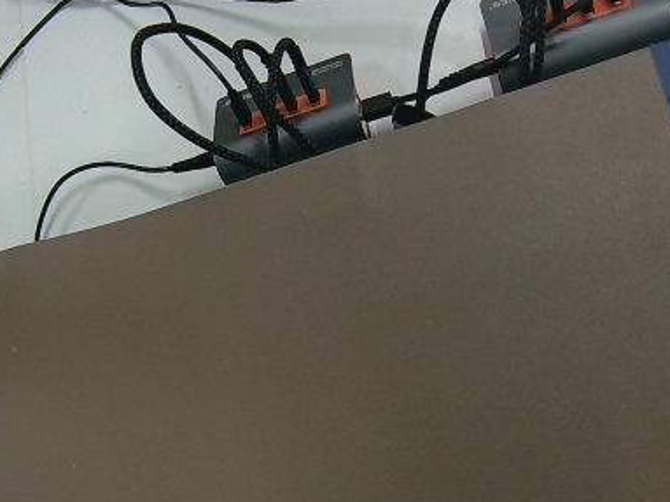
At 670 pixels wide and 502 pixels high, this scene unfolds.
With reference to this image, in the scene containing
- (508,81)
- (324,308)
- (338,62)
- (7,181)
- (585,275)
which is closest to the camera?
(585,275)

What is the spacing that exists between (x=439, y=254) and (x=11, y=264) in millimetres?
226

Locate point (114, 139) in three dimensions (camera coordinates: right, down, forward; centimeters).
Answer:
(-15.6, -7.9, 57.0)

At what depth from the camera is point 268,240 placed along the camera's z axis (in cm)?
39.0

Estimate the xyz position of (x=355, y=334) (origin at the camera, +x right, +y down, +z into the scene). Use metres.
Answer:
(0.009, 0.038, 0.363)

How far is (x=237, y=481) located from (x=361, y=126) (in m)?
0.22

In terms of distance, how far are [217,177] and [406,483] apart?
270mm

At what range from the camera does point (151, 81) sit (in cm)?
57.5

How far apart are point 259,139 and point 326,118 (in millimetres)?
43

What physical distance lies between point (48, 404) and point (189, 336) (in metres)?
0.08

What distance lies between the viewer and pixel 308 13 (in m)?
0.55

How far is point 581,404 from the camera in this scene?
1.074 ft

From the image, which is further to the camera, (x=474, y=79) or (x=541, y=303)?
(x=474, y=79)

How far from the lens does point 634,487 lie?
1.026ft

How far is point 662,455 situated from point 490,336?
8.0 centimetres

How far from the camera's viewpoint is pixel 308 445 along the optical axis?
35.4cm

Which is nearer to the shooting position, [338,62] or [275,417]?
[275,417]

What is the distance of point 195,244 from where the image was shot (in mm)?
401

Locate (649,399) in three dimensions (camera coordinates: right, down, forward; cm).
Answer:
(12.3, 5.8, 32.1)

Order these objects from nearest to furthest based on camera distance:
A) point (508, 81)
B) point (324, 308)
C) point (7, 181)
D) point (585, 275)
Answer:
point (585, 275) < point (324, 308) < point (508, 81) < point (7, 181)

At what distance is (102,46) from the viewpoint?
598 millimetres

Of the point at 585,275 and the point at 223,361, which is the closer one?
the point at 585,275

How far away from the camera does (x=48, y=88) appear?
23.72 inches
